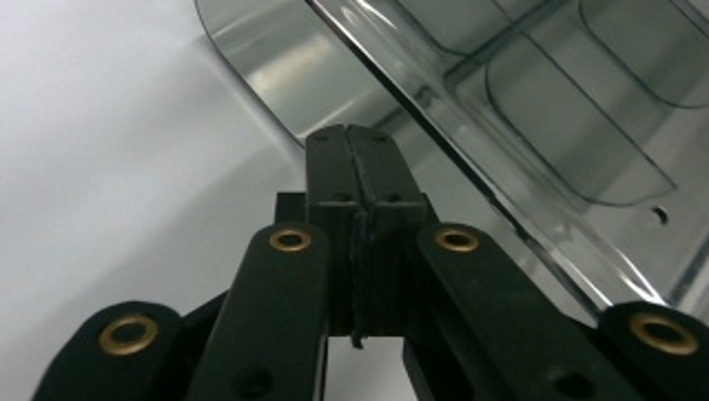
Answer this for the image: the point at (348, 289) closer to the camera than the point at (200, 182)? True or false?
true

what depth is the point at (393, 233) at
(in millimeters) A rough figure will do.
82mm

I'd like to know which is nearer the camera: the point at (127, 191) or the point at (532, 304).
the point at (532, 304)

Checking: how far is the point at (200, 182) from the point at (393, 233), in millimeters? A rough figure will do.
59mm

